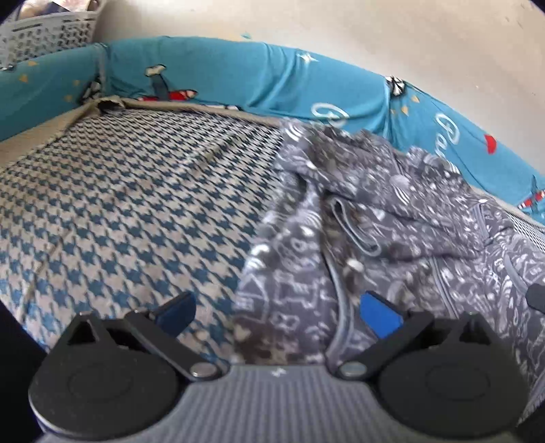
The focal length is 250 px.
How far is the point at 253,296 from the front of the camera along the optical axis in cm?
16.5

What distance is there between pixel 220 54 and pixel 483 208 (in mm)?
595

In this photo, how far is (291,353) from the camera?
0.14 meters

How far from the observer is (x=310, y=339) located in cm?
14.3

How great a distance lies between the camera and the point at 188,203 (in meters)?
0.24

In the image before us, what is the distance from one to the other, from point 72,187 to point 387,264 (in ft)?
1.12

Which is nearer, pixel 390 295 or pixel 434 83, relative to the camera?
pixel 390 295

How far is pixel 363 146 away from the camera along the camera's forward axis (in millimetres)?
409

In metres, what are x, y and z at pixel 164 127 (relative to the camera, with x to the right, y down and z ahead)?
(-0.188, -0.177, 0.365)

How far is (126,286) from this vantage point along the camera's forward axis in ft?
0.51

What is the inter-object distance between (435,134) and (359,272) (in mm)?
474

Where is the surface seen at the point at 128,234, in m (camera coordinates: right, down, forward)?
(-0.128, 0.000, 0.192)

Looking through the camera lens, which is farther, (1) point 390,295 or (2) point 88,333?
(1) point 390,295

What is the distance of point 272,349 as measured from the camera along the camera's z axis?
0.460ft

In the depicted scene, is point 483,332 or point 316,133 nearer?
point 483,332

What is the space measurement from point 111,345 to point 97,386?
20 mm

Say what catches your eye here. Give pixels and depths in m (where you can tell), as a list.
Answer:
- blue cushioned bumper (221,75): 0.443 m
- blue-and-beige houndstooth cover (129,211): 0.212 m
- white lattice basket (44,34)
- grey garment (375,211): 0.284 m

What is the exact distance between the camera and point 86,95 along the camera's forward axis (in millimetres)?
381
